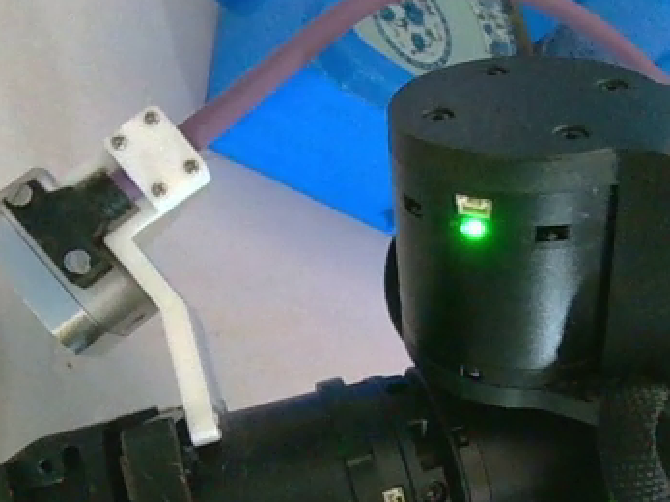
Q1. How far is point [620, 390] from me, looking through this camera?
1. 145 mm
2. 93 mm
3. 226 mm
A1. 1.

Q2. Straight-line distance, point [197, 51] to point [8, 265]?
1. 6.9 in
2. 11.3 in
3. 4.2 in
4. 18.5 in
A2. 1.

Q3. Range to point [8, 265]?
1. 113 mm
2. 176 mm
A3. 2.

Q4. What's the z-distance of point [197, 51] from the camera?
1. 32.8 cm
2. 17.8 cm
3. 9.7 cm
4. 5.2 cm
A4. 1.

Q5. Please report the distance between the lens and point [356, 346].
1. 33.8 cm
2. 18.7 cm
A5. 1.

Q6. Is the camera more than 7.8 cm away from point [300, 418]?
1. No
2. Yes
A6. 2.

